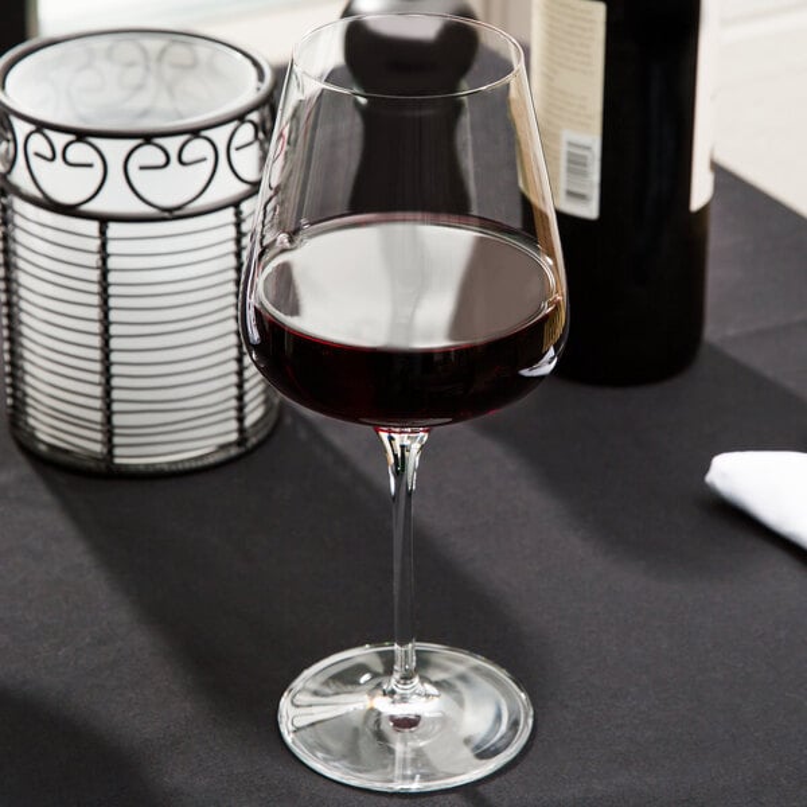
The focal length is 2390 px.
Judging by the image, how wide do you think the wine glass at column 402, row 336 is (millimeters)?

95 mm.

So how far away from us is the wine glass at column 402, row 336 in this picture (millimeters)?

710 mm.

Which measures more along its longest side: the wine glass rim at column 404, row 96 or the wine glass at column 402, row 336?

The wine glass.

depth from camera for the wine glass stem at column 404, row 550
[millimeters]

758 mm.

